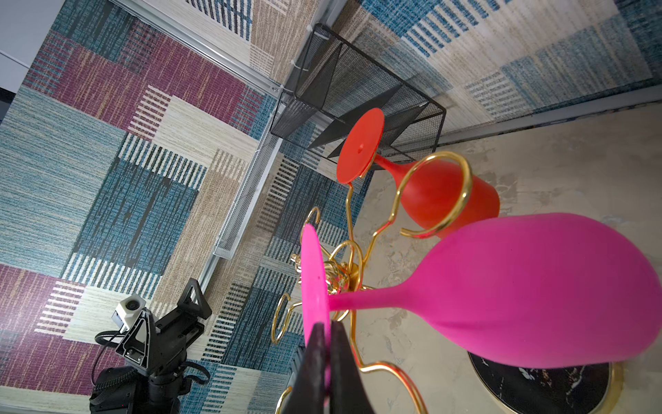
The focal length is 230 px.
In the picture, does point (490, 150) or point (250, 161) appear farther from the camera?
point (250, 161)

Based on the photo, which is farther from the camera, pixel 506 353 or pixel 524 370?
pixel 524 370

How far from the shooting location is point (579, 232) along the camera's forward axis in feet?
0.400

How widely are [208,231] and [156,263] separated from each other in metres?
0.161

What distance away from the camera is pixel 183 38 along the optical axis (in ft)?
2.144

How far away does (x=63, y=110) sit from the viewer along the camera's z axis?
1.918 feet

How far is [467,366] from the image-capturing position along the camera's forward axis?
0.354 m

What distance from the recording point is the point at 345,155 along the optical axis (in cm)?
25.6

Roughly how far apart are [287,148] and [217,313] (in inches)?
21.70

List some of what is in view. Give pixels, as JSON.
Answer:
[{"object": "red wine glass", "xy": [440, 200]}, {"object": "pink wine glass", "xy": [537, 293]}]

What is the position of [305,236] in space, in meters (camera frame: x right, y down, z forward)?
(-0.012, 0.016, 0.126)

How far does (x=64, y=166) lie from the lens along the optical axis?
59.2cm

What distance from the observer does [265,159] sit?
0.735 meters

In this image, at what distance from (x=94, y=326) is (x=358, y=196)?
86.8cm

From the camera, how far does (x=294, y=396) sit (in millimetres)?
61

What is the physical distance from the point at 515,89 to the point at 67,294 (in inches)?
43.56

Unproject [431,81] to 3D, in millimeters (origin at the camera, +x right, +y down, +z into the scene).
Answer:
(209, -231, 468)

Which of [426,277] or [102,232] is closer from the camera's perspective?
[426,277]
